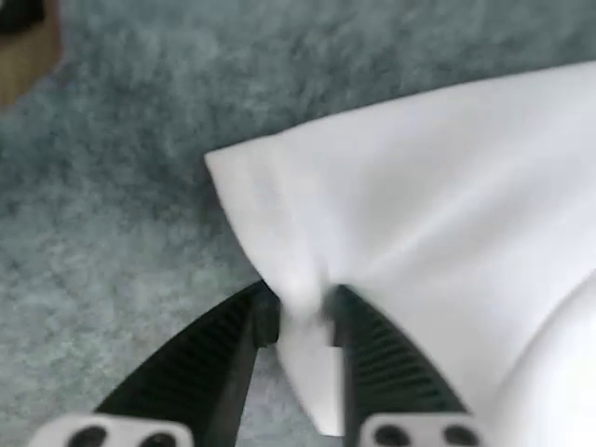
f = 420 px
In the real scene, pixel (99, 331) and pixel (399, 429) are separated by 9.6cm, point to point.
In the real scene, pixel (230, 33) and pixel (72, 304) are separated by 8.9cm, point to point.
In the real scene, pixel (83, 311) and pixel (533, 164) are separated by 13.6cm, point to point.
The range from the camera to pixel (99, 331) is 12.8cm.
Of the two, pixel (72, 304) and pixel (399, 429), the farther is pixel (72, 304).
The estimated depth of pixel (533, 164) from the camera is 11.8cm.
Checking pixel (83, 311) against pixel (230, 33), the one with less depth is pixel (230, 33).
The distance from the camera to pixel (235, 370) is 9.5cm.
